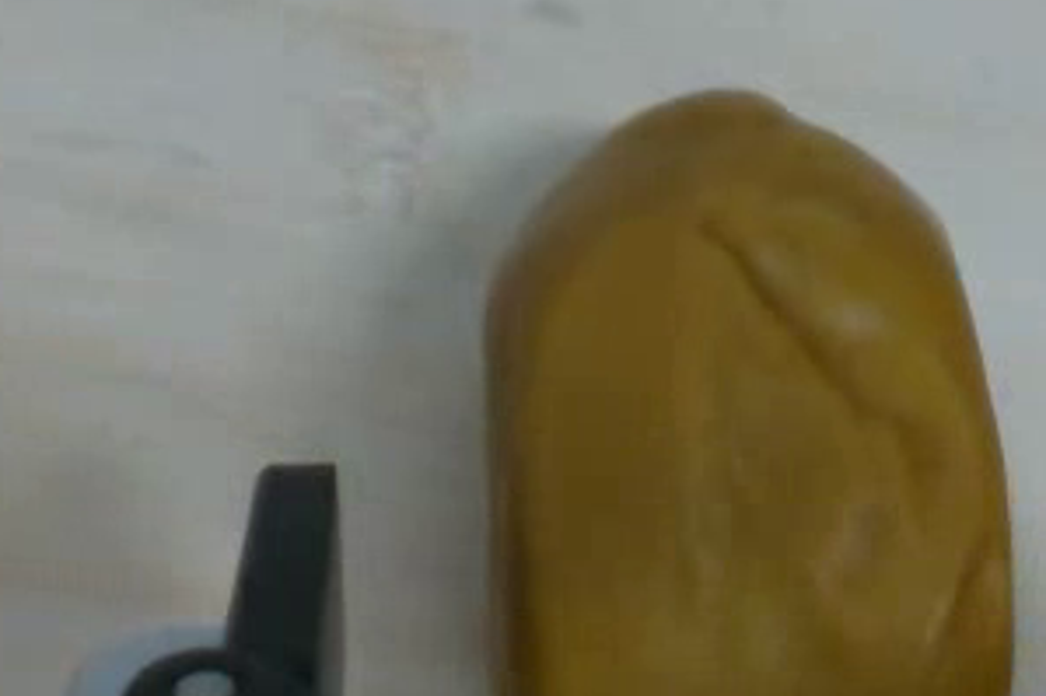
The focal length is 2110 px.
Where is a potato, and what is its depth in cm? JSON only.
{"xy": [750, 470], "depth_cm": 19.1}
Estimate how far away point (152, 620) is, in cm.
22.7
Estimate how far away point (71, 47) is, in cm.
24.4
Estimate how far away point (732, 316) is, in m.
0.195
